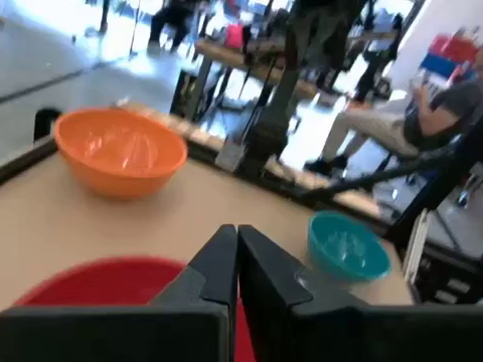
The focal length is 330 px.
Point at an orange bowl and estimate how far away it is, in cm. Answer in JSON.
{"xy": [124, 152], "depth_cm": 65.1}
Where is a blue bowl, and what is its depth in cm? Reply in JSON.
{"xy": [347, 251], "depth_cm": 62.9}
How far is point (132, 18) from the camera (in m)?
4.740
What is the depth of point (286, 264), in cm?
7.5
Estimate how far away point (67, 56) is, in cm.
376.6
